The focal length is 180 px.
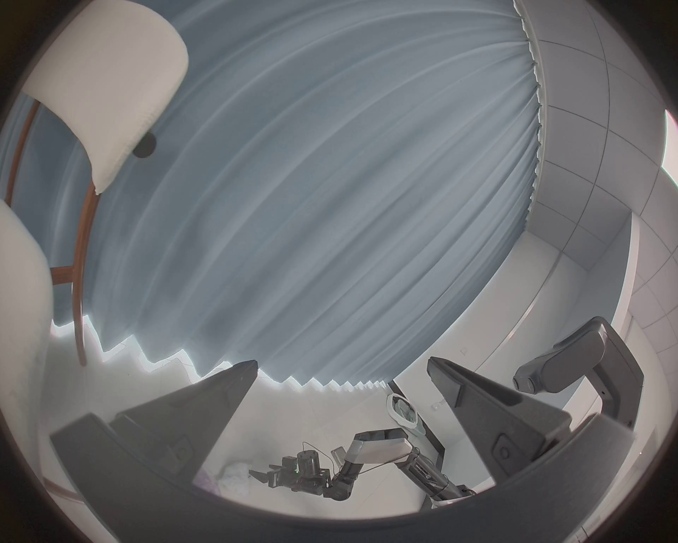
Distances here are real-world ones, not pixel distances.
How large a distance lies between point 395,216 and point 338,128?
37.7cm

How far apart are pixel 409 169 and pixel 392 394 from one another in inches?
82.58

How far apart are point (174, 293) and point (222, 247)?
8.04 inches

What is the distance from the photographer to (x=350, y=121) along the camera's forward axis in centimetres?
38.4

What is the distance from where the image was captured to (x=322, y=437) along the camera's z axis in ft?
2.546

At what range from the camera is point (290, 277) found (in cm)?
54.8

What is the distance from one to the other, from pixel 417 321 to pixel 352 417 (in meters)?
0.836

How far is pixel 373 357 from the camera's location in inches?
49.17

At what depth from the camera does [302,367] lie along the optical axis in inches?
36.20

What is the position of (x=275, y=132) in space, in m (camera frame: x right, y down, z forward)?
(-0.146, -0.325, 0.343)

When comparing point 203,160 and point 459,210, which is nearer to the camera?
point 203,160

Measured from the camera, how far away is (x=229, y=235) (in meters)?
0.388

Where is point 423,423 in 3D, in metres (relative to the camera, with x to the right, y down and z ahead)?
(0.972, 1.708, 1.605)

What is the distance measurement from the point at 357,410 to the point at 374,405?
0.958 ft

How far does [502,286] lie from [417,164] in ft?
7.089

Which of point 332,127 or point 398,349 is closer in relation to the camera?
point 332,127

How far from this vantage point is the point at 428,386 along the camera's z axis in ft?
5.797

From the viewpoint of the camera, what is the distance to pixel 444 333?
189.8 centimetres

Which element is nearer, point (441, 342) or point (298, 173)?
point (298, 173)

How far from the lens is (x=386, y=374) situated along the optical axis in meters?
1.719

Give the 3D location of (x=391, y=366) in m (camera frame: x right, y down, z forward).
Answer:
(0.515, 0.904, 1.628)

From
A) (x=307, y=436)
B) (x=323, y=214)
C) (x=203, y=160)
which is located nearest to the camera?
(x=203, y=160)

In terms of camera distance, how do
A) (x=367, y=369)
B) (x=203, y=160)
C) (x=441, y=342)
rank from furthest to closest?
(x=441, y=342), (x=367, y=369), (x=203, y=160)
